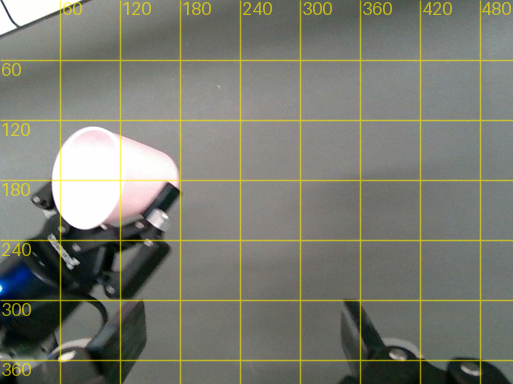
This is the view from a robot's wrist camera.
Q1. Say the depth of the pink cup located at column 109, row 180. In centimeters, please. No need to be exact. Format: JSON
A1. {"estimate_cm": 29}

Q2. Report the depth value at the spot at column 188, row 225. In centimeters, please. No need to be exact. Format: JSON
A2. {"estimate_cm": 72}

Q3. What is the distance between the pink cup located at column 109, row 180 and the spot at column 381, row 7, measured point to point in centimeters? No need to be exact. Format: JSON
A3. {"estimate_cm": 51}

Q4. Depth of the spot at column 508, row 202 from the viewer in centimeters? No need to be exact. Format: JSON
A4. {"estimate_cm": 53}

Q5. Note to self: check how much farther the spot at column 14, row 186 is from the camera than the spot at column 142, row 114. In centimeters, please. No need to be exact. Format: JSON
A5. {"estimate_cm": 15}

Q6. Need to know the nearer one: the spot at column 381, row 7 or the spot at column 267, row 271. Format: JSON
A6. {"estimate": "spot at column 381, row 7"}

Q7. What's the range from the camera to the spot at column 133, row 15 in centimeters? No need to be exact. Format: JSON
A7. {"estimate_cm": 68}

